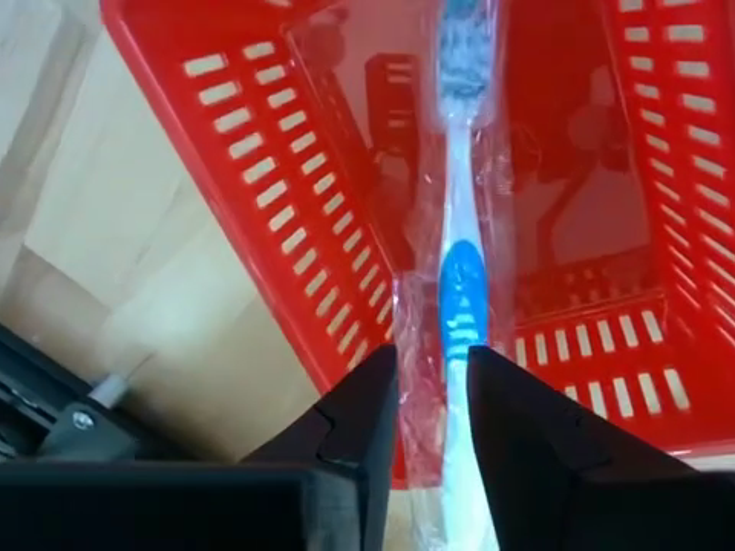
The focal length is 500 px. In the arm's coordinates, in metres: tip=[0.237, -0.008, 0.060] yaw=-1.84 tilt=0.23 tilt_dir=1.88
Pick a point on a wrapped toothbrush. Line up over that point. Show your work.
Wrapped toothbrush: at (460, 291)
Where the gripper would land: (439, 319)
Gap right in the image ~ 0.005 m
Gap up in the image ~ 0.005 m
Image right, in the arm's axes = (cos(yaw), sin(yaw)) = (cos(-1.84), sin(-1.84)) = (-0.266, -0.964)
Image up, in the arm's axes = (-sin(yaw), cos(yaw)) = (0.964, -0.266)
Move = gap right * image right + gap up * image up = 0.005 * (-0.266, -0.964) + 0.005 * (0.964, -0.266) = (0.003, -0.006) m
New position = tip + move = (0.237, -0.008) + (0.003, -0.006) = (0.240, -0.014) m
Length of the move = sqrt(0.003**2 + (-0.006)**2) = 0.007 m
Lined up before the move (within 0.02 m)? 0.007 < 0.02, so yes
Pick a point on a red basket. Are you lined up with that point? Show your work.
Red basket: at (273, 169)
Where the gripper would land: (439, 319)
Gap right in the image ~ -0.048 m
Gap up in the image ~ 0.031 m
Image right, in the arm's axes = (cos(yaw), sin(yaw)) = (cos(-1.84), sin(-1.84)) = (-0.266, -0.964)
Image up, in the arm's axes = (-sin(yaw), cos(yaw)) = (0.964, -0.266)
Move = gap right * image right + gap up * image up = -0.048 * (-0.266, -0.964) + 0.031 * (0.964, -0.266) = (0.043, 0.038) m
New position = tip + move = (0.237, -0.008) + (0.043, 0.038) = (0.280, 0.030) m
Length of the move = sqrt(0.043**2 + 0.038**2) = 0.057 m
Lined up (within 0.02 m)? 0.057 >= 0.02, so no
